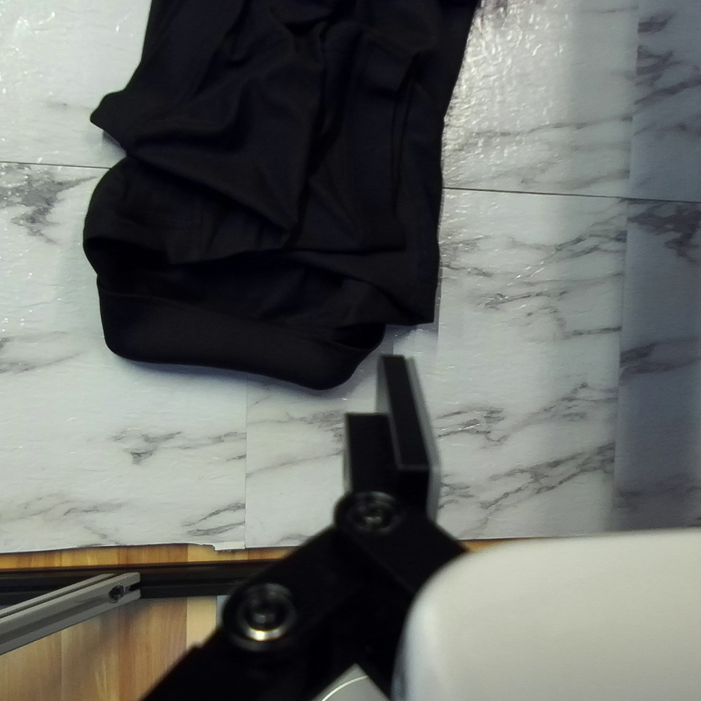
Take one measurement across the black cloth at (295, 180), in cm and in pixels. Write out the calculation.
True size ≈ 22.8 cm
Opposite edges: (124, 158), (439, 200)
Size in pixels = √((439 − 124)² + (200 − 158)²) = 318 px
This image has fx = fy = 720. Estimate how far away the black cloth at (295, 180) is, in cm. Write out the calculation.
Distance = focal length × true size ÷ size in pixels = 720 × 22.8 ÷ 318 = 51.6 cm
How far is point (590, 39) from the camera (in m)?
0.569
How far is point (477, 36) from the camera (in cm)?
55.0
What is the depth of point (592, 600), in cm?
7.0
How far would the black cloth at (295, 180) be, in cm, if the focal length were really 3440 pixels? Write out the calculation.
Distance = focal length × true size ÷ size in pixels = 3440 × 22.8 ÷ 318 = 246.6 cm
